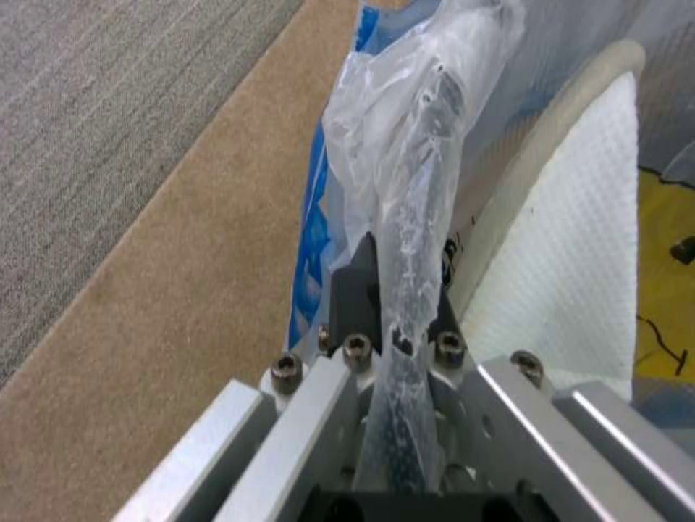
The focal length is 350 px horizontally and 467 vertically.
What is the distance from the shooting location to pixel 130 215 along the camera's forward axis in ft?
1.50

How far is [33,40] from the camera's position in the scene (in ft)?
1.81

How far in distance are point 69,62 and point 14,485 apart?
18.27 inches

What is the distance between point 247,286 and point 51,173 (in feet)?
1.01

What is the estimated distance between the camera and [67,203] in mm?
458

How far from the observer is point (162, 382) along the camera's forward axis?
0.38 meters

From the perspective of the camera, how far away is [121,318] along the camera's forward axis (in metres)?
0.40

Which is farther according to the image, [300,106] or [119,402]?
[300,106]

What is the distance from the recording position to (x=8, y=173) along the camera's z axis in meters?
0.47

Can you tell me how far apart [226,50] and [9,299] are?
399mm

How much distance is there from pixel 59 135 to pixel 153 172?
149 millimetres

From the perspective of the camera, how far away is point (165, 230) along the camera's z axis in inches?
17.70

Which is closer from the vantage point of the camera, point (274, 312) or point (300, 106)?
point (274, 312)

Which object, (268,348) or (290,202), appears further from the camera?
(290,202)

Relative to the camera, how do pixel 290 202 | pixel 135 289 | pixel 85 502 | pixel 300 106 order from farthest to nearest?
pixel 300 106 → pixel 290 202 → pixel 135 289 → pixel 85 502

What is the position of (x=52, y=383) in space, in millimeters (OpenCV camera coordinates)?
(-320, 96, 371)

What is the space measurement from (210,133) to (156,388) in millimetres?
280

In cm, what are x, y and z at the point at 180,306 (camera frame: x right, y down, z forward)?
(-20.1, 3.7, 41.5)

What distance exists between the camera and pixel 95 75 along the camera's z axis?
54.1 centimetres

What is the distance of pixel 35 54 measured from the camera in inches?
21.37

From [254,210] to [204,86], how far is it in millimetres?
202

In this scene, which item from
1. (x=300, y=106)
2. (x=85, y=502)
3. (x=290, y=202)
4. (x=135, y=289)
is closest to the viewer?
(x=85, y=502)

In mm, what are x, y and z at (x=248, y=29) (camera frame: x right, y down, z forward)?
(-176, -307, 607)
